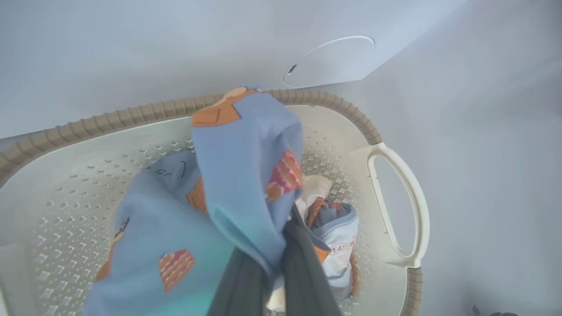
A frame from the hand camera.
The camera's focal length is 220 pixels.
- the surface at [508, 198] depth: 14 in
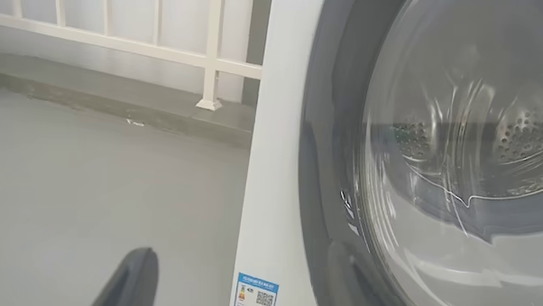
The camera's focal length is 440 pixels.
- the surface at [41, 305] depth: 26 in
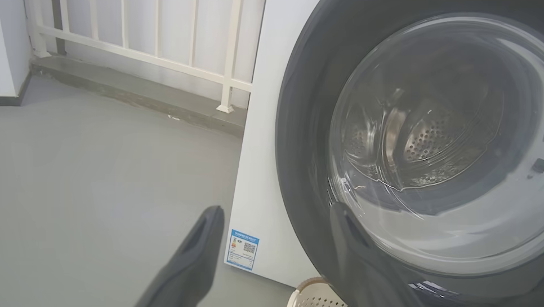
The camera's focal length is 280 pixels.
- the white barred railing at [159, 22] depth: 49 in
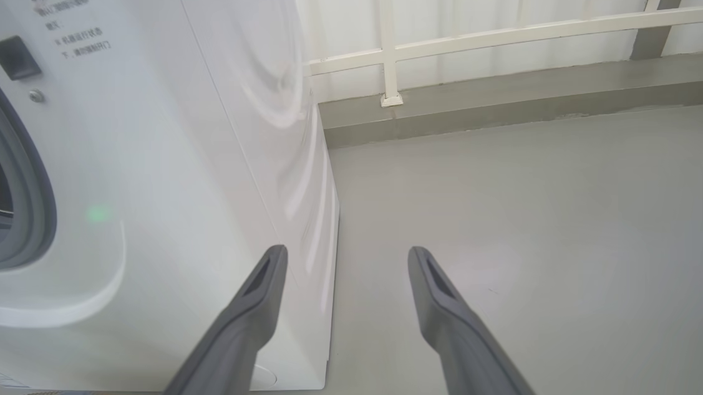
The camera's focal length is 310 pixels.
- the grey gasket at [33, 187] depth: 8 in
